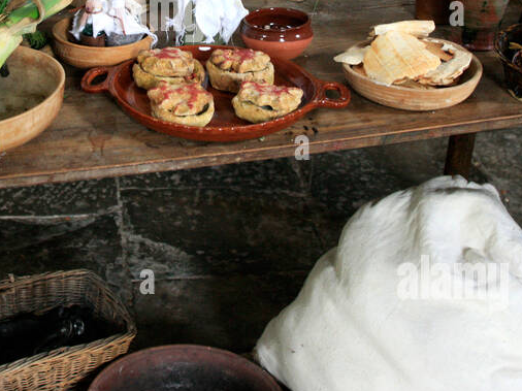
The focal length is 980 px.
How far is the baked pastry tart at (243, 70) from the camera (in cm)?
216.4
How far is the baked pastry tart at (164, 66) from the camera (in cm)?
214.6
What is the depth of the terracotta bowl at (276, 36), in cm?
230.1
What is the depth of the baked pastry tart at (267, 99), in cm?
202.3
